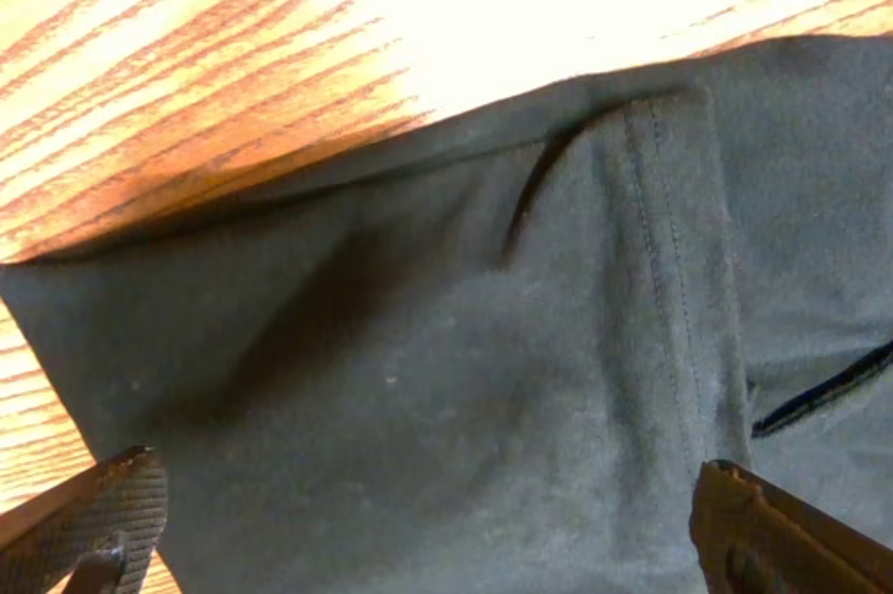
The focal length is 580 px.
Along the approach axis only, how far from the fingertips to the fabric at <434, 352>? The fabric at <434, 352>: 6.9 cm.
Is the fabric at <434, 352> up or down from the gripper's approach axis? Move down.
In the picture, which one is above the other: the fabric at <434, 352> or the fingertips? The fabric at <434, 352> appears above the fingertips in the picture.
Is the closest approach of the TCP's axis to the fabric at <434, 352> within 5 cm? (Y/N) Y
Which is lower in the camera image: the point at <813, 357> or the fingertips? The fingertips are lower in the camera image.
